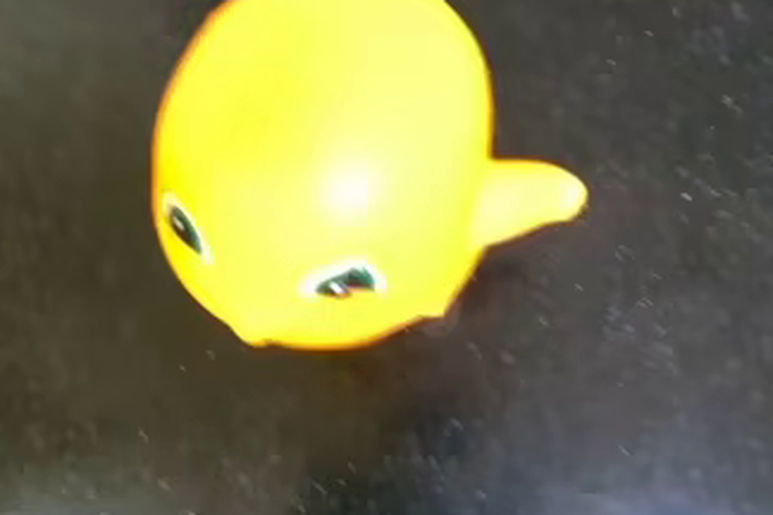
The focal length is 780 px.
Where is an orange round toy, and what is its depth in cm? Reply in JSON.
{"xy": [337, 196], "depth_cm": 12.2}
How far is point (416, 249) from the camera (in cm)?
13.3
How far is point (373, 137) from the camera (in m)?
0.122
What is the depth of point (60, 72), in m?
0.274
